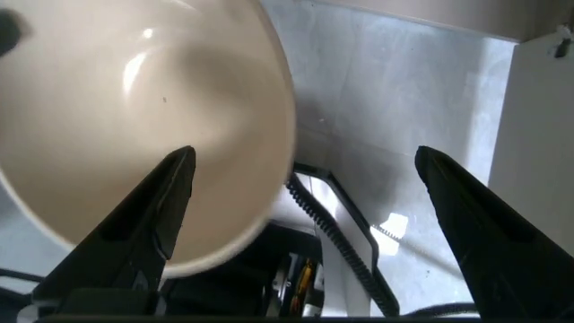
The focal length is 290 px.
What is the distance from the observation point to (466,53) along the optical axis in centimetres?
59.0

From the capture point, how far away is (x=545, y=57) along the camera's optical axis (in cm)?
40.5

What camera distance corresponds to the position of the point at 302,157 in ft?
2.309

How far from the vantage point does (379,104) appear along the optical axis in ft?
2.118

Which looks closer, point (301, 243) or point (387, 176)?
point (301, 243)

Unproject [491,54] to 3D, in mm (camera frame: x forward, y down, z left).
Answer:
(581, -211, -406)

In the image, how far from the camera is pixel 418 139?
0.642 m

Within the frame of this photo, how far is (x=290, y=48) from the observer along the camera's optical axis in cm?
65.7

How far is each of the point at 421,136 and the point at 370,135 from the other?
10.6cm

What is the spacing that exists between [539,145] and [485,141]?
229 millimetres

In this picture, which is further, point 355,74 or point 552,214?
point 355,74

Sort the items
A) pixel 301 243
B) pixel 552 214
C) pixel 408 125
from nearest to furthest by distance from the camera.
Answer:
pixel 552 214, pixel 301 243, pixel 408 125

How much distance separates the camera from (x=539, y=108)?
1.341ft

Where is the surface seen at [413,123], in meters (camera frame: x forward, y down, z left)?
(0.639, -0.081, -0.275)

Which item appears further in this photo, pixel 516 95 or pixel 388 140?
pixel 388 140

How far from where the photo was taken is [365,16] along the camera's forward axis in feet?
2.016

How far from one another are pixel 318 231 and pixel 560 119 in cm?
35.1

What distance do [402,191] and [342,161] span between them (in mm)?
153

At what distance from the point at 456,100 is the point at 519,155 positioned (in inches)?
8.26

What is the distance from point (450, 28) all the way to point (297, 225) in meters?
0.414

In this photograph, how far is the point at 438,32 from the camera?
0.593 metres

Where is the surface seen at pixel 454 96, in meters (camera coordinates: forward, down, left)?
(0.610, -0.134, -0.349)

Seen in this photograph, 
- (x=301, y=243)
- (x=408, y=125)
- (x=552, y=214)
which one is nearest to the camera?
(x=552, y=214)
